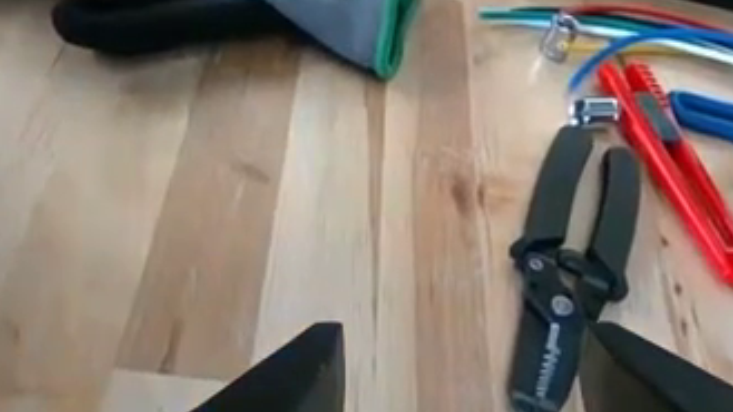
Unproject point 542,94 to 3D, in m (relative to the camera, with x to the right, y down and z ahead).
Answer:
(0.094, -0.059, 0.383)

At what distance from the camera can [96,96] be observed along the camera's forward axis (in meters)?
0.32

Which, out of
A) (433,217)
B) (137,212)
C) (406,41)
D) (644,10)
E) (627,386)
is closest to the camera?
(627,386)

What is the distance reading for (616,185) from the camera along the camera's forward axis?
33.5 centimetres

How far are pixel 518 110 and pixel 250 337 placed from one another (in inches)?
7.52

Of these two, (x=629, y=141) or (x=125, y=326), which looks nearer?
(x=125, y=326)

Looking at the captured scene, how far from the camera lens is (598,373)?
3.83 inches

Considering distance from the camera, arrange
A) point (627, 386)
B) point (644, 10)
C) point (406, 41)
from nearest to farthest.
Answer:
point (627, 386)
point (406, 41)
point (644, 10)

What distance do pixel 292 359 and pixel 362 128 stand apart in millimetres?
255

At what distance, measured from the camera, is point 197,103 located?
1.078 feet

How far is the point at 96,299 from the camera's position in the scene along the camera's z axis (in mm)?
255

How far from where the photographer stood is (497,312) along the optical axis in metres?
0.28

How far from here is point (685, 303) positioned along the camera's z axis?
305mm

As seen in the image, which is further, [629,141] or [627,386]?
[629,141]

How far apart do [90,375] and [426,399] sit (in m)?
0.11

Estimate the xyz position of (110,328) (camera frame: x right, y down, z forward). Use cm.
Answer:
(-8.7, 4.2, 24.9)

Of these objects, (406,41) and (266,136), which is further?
(406,41)

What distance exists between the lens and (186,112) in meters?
0.32

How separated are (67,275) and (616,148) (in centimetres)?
25.4

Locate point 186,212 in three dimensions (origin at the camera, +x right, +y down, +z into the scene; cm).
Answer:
(-7.0, 0.3, 28.7)

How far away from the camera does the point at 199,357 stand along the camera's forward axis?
9.76 inches

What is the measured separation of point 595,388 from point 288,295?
0.18 m

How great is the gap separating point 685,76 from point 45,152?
13.63 inches
